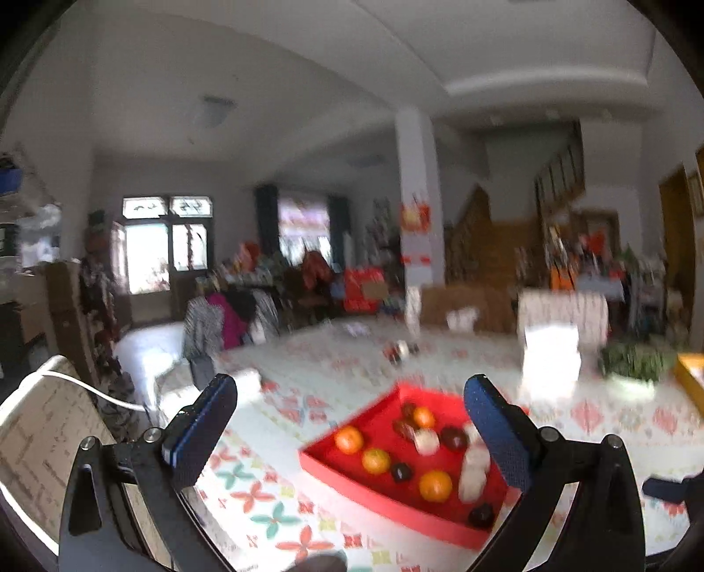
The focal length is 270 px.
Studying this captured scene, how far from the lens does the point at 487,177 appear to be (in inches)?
173.87

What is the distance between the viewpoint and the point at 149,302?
149.41 inches

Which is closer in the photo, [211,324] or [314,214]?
[211,324]

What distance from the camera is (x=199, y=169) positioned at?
4189 millimetres

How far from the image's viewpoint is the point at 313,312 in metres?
3.633

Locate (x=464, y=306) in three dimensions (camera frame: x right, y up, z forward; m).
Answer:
(0.471, -0.044, 1.062)

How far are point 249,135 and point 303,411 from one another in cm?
441.3

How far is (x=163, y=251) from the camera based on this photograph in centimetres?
398.7

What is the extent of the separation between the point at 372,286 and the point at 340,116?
2.519m

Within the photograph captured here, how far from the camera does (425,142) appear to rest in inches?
104.39

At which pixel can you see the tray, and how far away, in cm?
[374,497], 21.0 cm

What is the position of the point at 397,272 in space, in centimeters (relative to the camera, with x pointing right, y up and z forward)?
(53.0, 27.7, 312.3)

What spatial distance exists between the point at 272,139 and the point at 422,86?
2715mm

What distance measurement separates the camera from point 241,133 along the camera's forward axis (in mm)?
3377

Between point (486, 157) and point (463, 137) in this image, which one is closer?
point (463, 137)

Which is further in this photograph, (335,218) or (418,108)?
(335,218)

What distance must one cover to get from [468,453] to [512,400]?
0.720 feet

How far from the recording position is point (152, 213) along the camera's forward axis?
3.638 meters

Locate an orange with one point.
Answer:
(436, 485)
